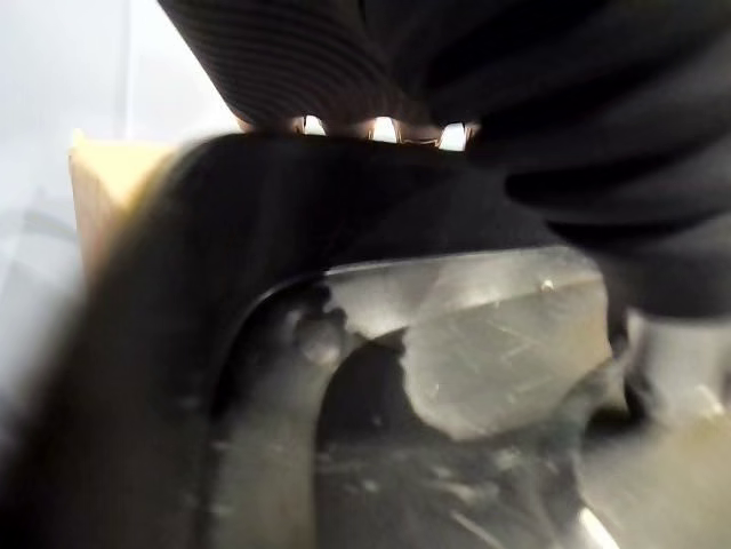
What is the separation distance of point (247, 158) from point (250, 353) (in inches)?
2.20

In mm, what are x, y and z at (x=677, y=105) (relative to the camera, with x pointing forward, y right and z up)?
(44, 38, 23)

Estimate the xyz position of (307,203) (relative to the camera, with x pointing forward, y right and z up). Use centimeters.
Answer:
(10.6, -2.0, 2.7)

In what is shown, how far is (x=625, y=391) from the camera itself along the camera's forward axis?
0.407 ft

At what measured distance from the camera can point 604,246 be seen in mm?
69

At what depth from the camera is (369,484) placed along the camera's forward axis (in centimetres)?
10.4

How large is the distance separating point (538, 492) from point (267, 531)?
0.285 feet

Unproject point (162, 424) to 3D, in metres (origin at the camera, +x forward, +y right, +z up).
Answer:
(0.095, -0.055, -0.034)

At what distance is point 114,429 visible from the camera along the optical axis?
0.092 metres

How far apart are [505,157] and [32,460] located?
0.419ft

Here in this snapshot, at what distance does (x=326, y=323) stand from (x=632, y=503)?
0.403ft

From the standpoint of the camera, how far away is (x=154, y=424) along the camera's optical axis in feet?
0.310

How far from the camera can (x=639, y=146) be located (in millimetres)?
50

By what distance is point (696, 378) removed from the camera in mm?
107

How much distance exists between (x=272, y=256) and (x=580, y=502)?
0.133 m

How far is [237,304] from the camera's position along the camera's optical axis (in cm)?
10.6

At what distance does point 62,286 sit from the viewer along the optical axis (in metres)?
0.198

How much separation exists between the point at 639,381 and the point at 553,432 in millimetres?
32
